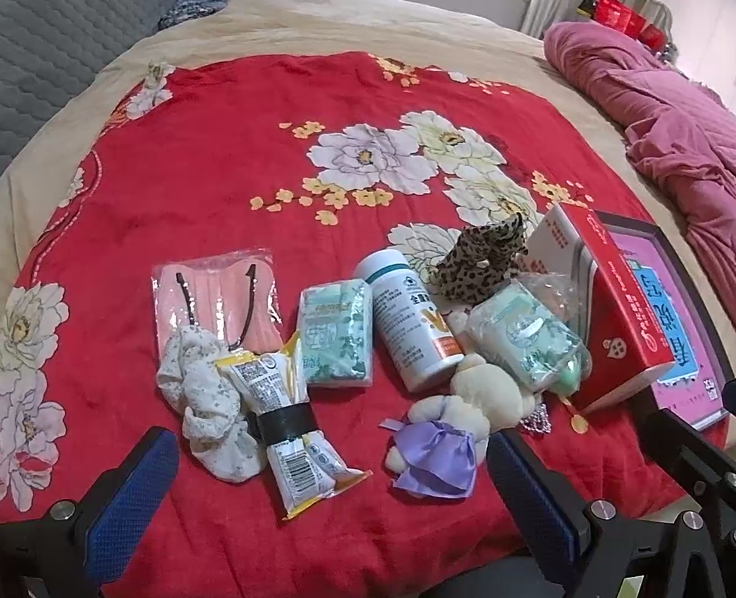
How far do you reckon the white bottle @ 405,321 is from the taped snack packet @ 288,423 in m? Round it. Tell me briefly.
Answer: They're about 0.11 meters apart.
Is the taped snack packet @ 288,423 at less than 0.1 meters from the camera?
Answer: No.
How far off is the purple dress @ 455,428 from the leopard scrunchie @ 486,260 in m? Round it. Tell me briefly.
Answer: About 0.15 meters apart.
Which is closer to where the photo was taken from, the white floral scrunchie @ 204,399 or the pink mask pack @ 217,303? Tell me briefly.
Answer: The white floral scrunchie, I think.
